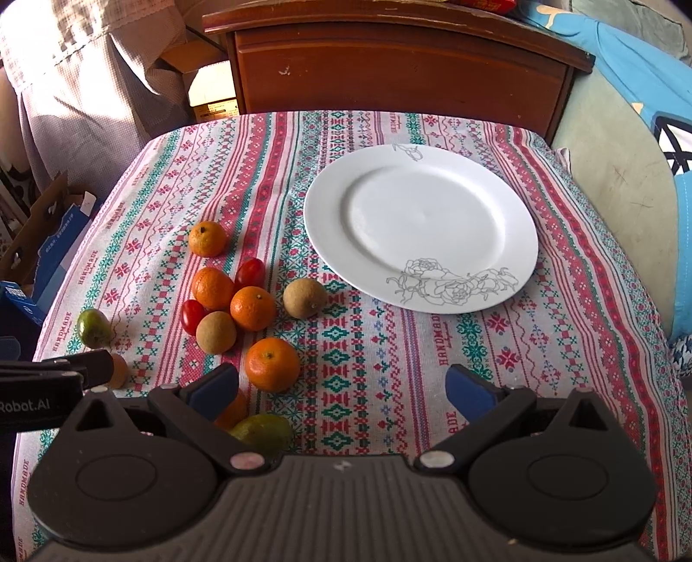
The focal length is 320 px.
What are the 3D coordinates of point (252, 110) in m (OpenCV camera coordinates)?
(-0.120, -0.244, 0.377)

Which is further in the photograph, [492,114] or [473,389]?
[492,114]

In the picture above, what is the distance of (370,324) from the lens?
0.213 m

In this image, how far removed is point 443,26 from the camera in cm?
25.4

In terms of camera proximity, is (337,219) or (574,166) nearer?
(337,219)

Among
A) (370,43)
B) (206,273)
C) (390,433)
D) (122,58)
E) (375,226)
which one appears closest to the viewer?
(390,433)

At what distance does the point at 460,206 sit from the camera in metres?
0.276

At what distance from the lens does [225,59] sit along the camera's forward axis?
0.589 metres

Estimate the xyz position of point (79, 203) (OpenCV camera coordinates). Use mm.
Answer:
(-485, -161, 432)

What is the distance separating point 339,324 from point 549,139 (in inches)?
16.86

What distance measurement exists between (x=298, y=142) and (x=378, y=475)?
1.180 feet

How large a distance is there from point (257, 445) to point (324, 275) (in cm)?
13.0

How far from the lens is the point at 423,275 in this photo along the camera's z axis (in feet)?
0.761

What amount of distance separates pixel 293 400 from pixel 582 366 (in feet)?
0.691

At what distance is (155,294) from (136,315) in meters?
0.024

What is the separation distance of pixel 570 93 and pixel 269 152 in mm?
424

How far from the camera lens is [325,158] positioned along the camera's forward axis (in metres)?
0.315

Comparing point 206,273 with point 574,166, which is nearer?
point 206,273

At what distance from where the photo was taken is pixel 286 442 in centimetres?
15.6

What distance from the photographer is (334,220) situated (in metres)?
0.257

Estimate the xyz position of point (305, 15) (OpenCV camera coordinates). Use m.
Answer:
(-0.039, -0.304, 0.257)

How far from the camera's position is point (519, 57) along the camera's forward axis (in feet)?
0.898

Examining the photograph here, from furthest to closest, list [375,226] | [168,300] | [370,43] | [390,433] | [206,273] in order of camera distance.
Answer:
[370,43], [375,226], [168,300], [206,273], [390,433]
